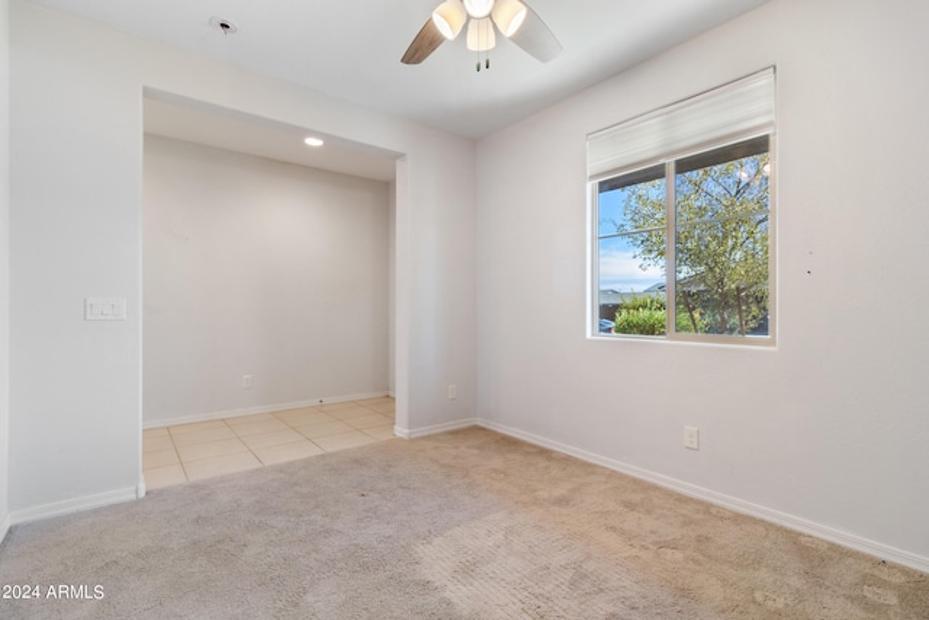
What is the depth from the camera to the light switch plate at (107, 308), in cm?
234.2
